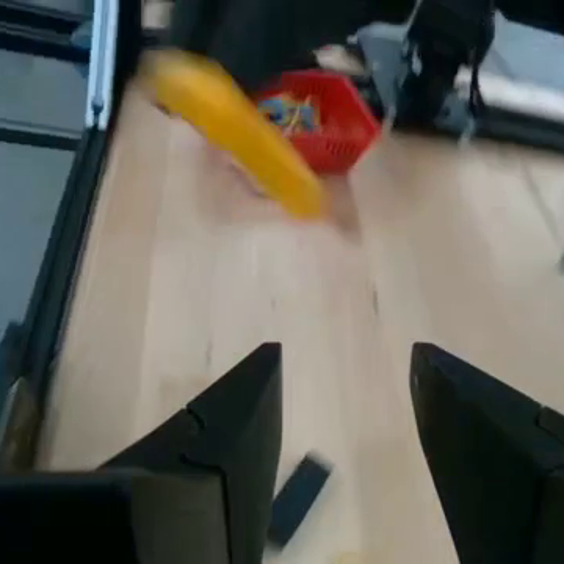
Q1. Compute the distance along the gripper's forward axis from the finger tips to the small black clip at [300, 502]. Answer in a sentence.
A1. Along the gripper's pointing direction, the small black clip at [300, 502] lies ahead of the fingertips by 0.140 m.

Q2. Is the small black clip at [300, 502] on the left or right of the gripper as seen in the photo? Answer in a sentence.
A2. To bring the tool in line with the small black clip at [300, 502], nudge it left.

